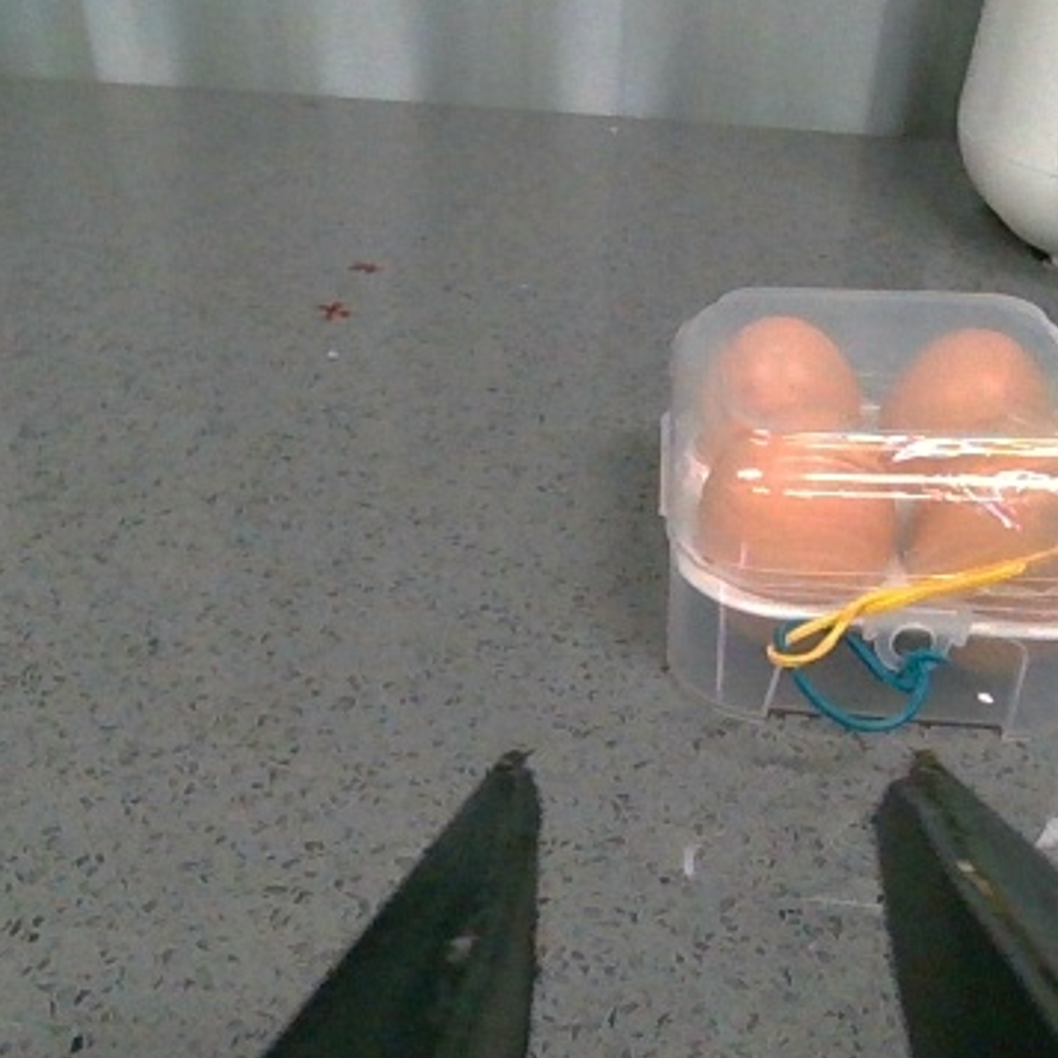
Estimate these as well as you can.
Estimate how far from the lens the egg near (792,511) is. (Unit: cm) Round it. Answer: 23 cm.
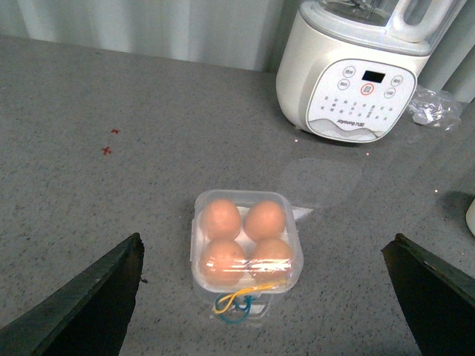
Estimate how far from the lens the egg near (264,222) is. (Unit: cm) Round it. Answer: 29 cm.
